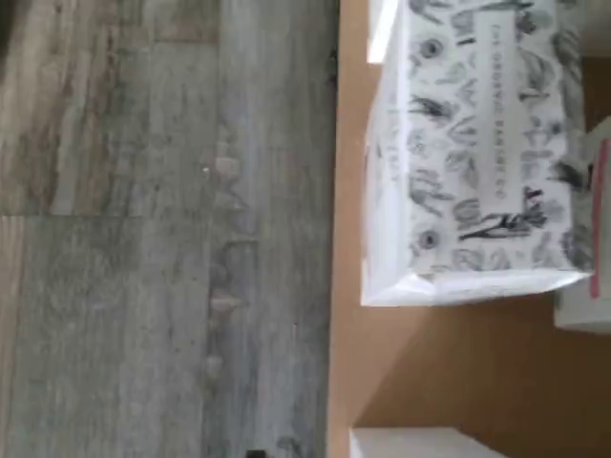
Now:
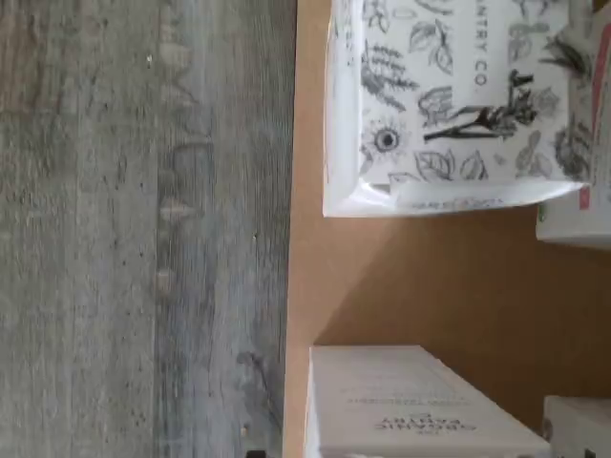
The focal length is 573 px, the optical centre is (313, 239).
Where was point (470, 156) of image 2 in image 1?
[495, 251]
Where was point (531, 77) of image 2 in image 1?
[540, 191]
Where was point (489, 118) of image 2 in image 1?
[509, 223]
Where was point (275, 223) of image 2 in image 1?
[314, 313]
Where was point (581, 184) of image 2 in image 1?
[586, 274]
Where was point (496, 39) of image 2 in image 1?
[512, 163]
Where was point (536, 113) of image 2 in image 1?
[545, 218]
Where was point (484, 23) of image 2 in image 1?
[501, 151]
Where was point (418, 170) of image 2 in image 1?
[454, 263]
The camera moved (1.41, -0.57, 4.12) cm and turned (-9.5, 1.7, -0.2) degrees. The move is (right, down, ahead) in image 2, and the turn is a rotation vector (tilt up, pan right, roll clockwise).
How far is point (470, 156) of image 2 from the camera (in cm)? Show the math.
Match in image 1: (495, 251)
Lens distortion: small
Corrected for the turn = (495, 251) rotated by (9.5, -1.7, 0.2) degrees = (478, 156)
Shift in x = 478 - 470 = 8 px, too small to triangulate
Depth ~ 15.3 cm
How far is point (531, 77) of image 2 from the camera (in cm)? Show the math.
Match in image 1: (540, 191)
Lens distortion: small
Corrected for the turn = (540, 191) rotated by (9.5, -1.7, 0.2) degrees = (527, 95)
Shift in y = 95 - 77 = 18 px
Pixels from centre = 95 - 239 = -144 px
Depth = (focal length * move down - pixels from centre * move ahead) / shift = (573 * (-0.57) - (-144) * 4.12) / 18 = (-326.61 - (-593.28)) / 18 = 266.67 / 18 = 14.8 cm
